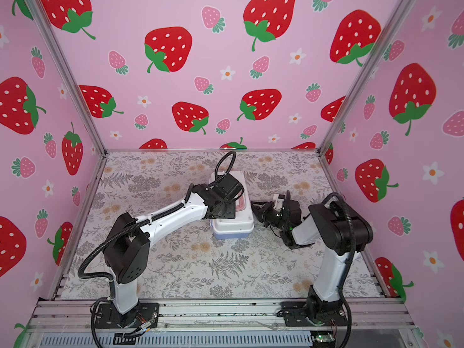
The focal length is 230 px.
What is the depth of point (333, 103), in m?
1.057
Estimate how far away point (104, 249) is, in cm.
51.3
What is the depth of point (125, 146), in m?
1.266
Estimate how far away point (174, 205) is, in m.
0.555
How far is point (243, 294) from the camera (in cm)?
80.1
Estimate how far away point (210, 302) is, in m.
0.788
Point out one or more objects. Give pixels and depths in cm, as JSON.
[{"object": "aluminium base rail frame", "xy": [255, 312], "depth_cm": 77.2}]
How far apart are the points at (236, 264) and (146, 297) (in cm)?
34.0
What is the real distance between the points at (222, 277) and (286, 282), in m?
0.228
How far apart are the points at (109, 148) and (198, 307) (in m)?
0.913
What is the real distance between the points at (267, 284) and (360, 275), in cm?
34.8
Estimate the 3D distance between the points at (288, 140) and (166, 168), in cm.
66.8
